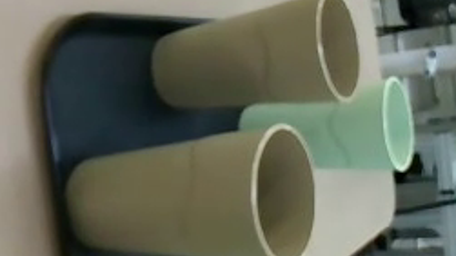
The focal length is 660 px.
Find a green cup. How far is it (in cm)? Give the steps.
Pixel: (367, 129)
Opposite edges: (240, 124), (413, 124)
Apparent size = 413 - 240 = 173 px
Real size ≈ 17.2 cm
Distance = focal length · real size / apparent size = 660 · 17.2 / 173 = 65.6 cm
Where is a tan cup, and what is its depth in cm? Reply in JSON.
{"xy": [222, 196], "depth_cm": 36.6}
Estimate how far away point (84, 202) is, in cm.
43.5
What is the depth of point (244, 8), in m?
0.698
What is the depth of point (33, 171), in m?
0.430
